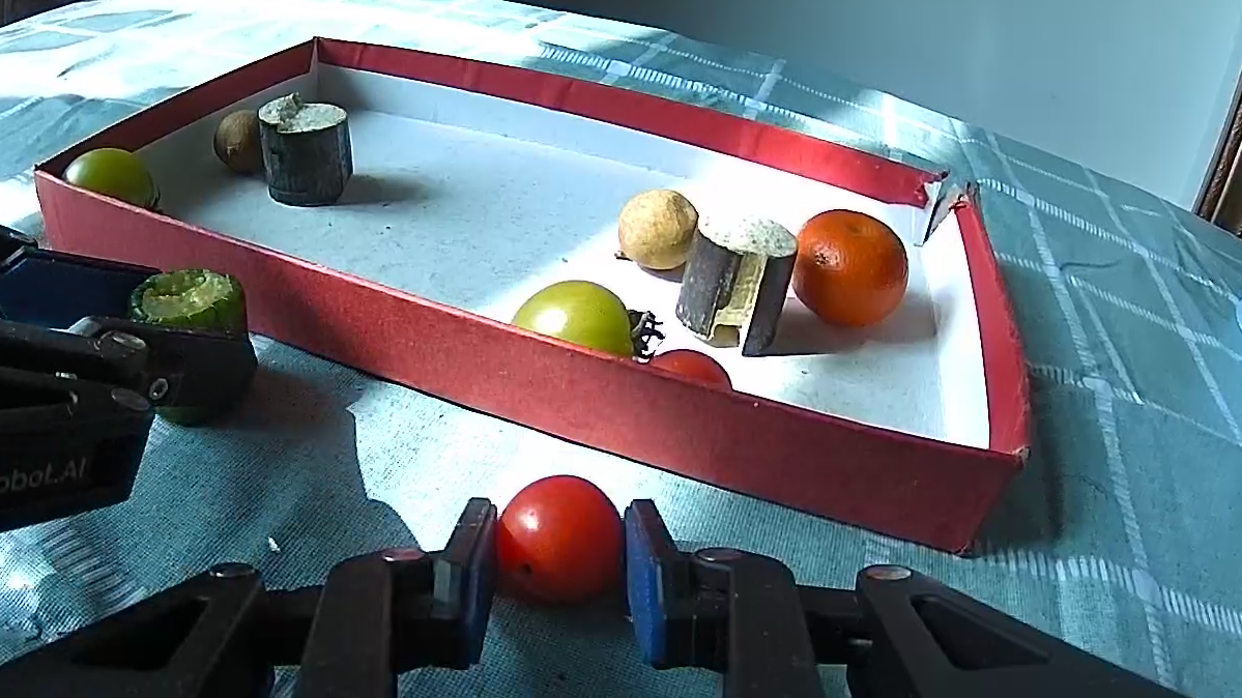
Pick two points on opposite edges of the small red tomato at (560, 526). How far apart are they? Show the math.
Physical size ≈ 2.4 cm
Endpoints: (560, 475), (560, 602)
Size in pixels = 602 - 475 = 127 px
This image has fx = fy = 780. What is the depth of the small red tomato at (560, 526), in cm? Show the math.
Depth = focal length × physical size / size in pixels = 780 × 2.4 / 127 = 14.7 cm
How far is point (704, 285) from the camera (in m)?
0.232
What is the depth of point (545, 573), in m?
0.138
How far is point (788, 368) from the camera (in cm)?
23.7
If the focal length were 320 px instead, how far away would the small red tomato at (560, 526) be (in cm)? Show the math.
Depth = focal length × physical size / size in pixels = 320 × 2.4 / 127 = 6.0 cm
